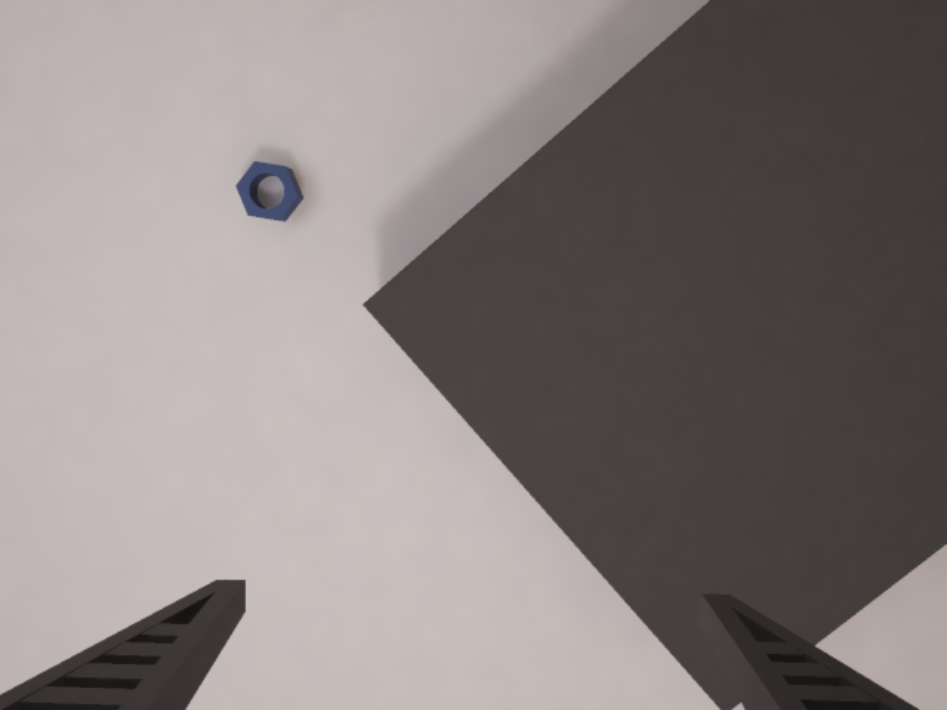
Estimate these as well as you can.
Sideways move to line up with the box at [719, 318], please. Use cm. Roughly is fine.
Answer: 10 cm right.
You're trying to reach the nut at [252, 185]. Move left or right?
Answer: Left.
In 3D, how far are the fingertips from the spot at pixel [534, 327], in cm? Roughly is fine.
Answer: 20 cm.
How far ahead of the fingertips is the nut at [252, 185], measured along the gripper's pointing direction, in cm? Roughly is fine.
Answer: 25 cm.
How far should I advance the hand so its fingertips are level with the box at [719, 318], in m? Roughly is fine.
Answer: 0.20 m.
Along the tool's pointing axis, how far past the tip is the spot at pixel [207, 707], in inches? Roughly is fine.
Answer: 10 in.
